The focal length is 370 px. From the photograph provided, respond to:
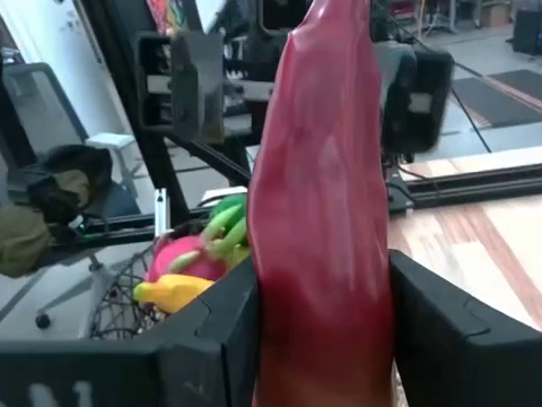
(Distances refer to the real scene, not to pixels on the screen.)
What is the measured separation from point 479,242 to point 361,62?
54.4cm

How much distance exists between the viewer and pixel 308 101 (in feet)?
0.302

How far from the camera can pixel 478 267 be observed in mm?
501

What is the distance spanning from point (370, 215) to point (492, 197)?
650 millimetres

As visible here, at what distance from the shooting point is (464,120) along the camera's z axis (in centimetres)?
326.6

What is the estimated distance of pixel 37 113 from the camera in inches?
67.76

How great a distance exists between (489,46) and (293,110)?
643.0 centimetres

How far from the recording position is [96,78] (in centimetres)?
475.7

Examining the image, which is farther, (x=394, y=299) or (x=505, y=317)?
(x=394, y=299)

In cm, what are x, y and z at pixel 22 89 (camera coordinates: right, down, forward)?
(-110.2, -50.2, 166.9)

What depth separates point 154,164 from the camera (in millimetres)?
637

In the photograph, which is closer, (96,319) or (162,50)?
(162,50)

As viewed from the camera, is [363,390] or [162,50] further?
[162,50]

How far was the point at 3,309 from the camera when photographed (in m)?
2.102

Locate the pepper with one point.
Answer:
(328, 215)

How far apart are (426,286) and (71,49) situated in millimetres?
5372

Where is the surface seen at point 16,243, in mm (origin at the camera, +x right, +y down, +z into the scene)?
(-975, 154, 1436)

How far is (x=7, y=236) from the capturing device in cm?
145.6
